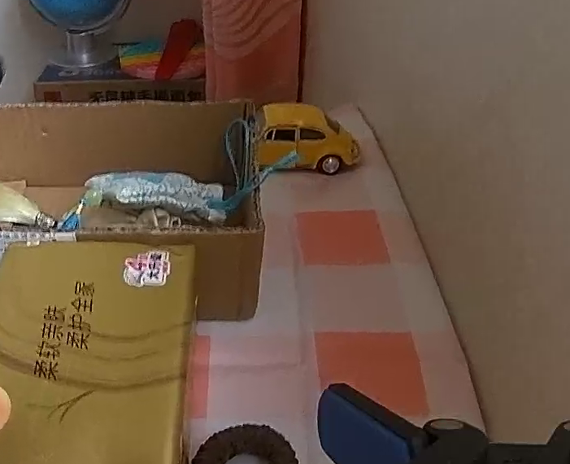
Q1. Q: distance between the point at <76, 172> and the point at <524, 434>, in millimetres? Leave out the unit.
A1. 327

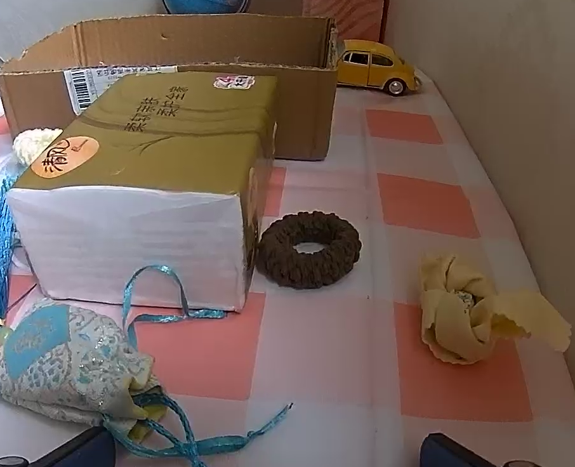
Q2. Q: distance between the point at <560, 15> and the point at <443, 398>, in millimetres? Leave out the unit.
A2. 218

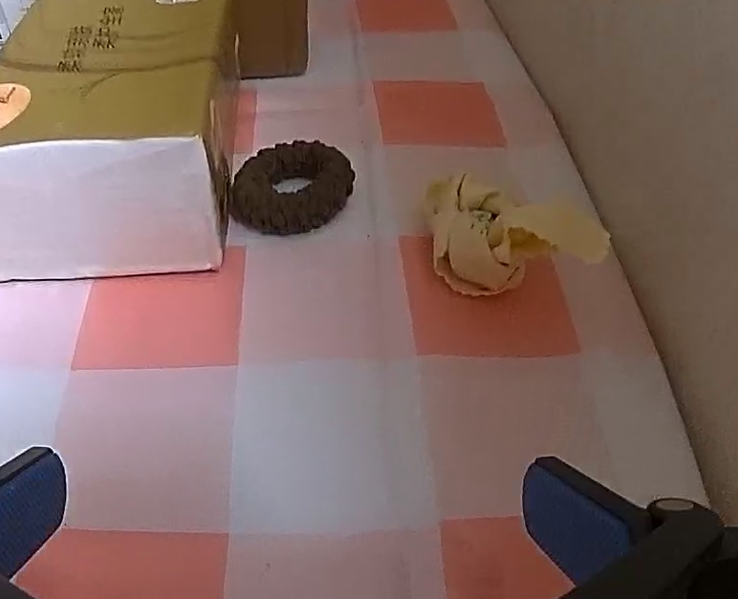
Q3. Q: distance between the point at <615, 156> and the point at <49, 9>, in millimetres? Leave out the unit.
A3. 243

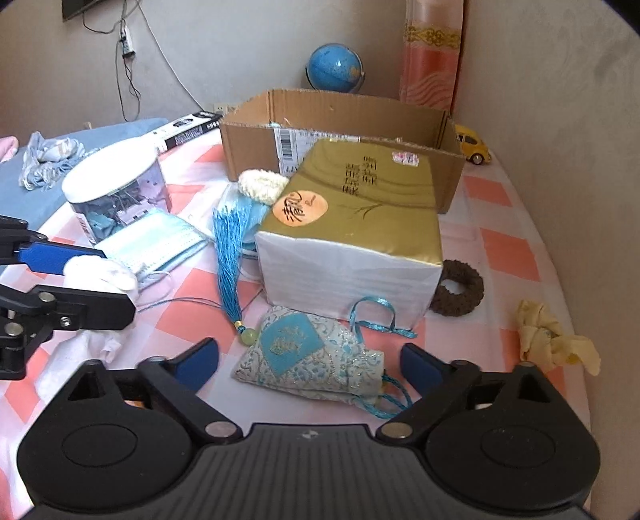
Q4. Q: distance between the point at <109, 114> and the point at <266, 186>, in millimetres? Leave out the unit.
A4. 1842

